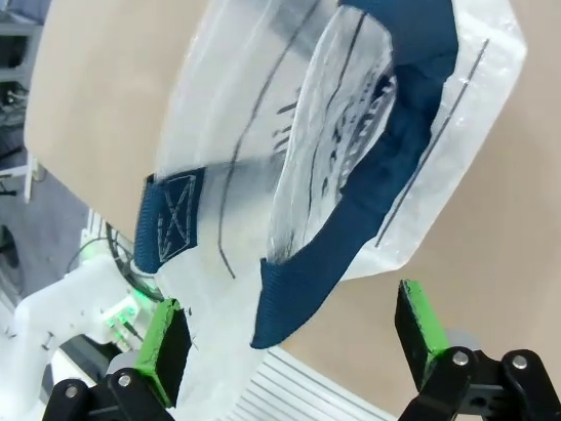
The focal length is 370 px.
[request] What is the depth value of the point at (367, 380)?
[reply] around 389mm
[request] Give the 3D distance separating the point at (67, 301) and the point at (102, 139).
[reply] around 337mm
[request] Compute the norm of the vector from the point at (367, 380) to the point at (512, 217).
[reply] around 241mm
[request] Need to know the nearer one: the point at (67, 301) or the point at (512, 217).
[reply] the point at (512, 217)
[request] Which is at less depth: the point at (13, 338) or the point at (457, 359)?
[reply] the point at (457, 359)
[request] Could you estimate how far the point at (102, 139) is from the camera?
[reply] around 497mm
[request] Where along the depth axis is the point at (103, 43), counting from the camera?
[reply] around 471mm
